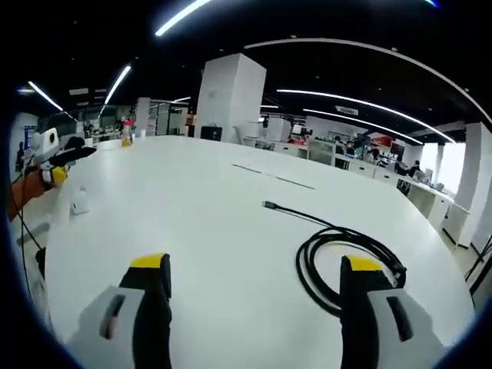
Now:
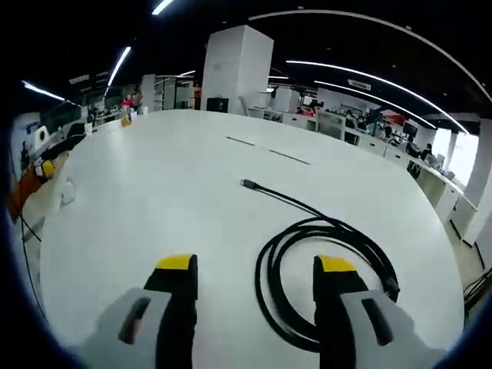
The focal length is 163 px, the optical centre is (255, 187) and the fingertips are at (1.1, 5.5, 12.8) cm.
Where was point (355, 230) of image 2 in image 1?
[361, 234]
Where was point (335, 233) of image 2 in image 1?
[344, 238]
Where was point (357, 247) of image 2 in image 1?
[365, 247]
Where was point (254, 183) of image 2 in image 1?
[274, 204]
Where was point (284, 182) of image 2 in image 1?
[294, 202]
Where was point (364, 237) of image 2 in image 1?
[370, 239]
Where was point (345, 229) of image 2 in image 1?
[352, 234]
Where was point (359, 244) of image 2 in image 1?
[366, 244]
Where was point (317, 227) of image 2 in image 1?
[331, 235]
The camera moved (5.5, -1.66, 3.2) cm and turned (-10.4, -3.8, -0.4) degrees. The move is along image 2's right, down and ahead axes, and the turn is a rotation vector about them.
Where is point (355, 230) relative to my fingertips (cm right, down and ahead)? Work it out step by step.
Match in image 1: (361, 234)
Lens distortion: too large to triangulate
Estimated depth ~ 17.9 cm
Right of the camera ~ 13.2 cm
Down from the camera ~ 5.6 cm
Offset = (right, down, depth) - fingertips = (13.2, 5.6, 17.9) - (1.1, 5.5, 12.8) = (12.1, 0.1, 5.1) cm
If I closed now, would that point be between the fingertips? no
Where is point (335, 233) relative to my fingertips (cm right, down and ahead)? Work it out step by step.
Match in image 1: (344, 238)
Lens distortion: too large to triangulate
Estimated depth ~ 17.9 cm
Right of the camera ~ 10.0 cm
Down from the camera ~ 5.7 cm
Offset = (right, down, depth) - fingertips = (10.0, 5.7, 17.9) - (1.1, 5.5, 12.8) = (8.9, 0.2, 5.1) cm
If I closed now, would that point be between the fingertips? no
